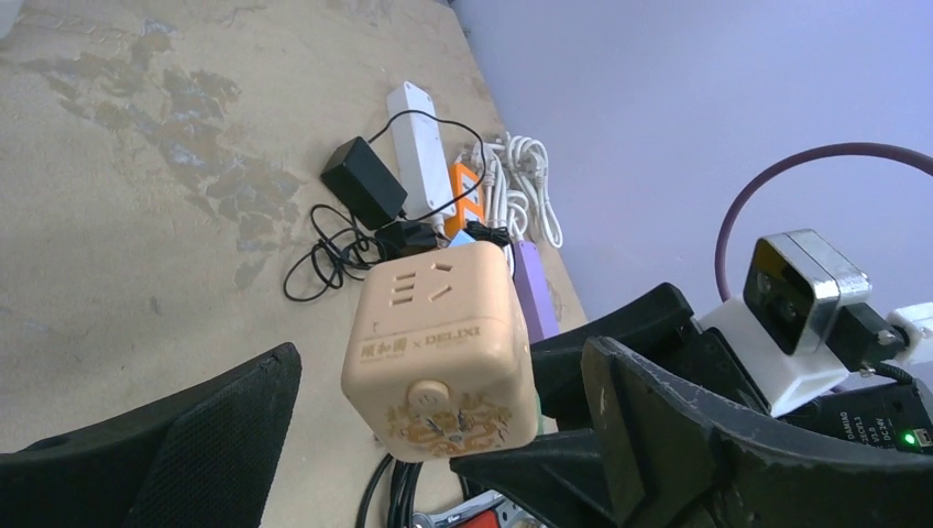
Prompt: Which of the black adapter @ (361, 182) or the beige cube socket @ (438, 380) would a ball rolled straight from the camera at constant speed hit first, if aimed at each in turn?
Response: The beige cube socket.

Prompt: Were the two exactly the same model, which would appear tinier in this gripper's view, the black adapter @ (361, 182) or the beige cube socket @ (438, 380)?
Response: The black adapter.

